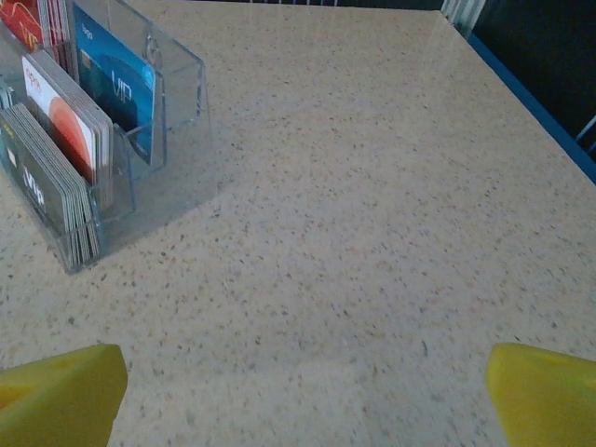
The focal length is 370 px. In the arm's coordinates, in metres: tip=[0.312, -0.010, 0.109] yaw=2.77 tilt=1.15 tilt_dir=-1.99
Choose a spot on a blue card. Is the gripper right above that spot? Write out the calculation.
Blue card: pixel (116, 78)
Where the gripper would land: (282, 436)
Offset right in the picture ~ -0.099 m
Offset up in the picture ~ 0.153 m
Picture right, in the arm's axes = (cos(yaw), sin(yaw)) = (cos(2.77), sin(2.77)) = (-0.932, 0.363)
Picture up, in the arm's axes = (-sin(yaw), cos(yaw)) = (-0.363, -0.932)
Move = offset right * picture right + offset up * picture up = -0.099 * (-0.932, 0.363) + 0.153 * (-0.363, -0.932) = (0.037, -0.179) m
Target = tip + move = (0.312, -0.010) + (0.037, -0.179) = (0.349, -0.189) m
Distance to move = sqrt(0.037**2 + (-0.179)**2) = 0.183 m
Lined up (within 0.02 m)? 0.183 >= 0.02, so no
